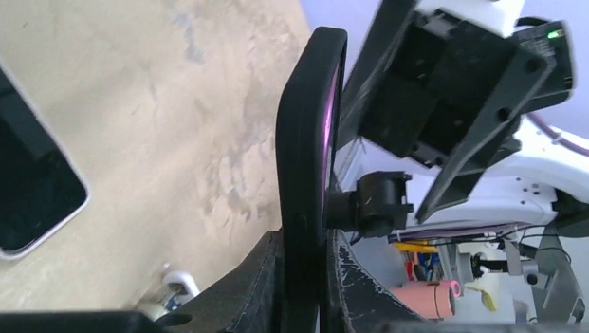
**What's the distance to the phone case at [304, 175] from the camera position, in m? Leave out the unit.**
0.110

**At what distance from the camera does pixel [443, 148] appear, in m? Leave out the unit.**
0.278

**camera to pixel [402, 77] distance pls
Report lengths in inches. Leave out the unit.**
10.7

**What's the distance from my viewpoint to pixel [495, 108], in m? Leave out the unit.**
0.225

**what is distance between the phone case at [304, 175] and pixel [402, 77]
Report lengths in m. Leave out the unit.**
0.186

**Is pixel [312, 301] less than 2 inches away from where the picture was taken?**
No.

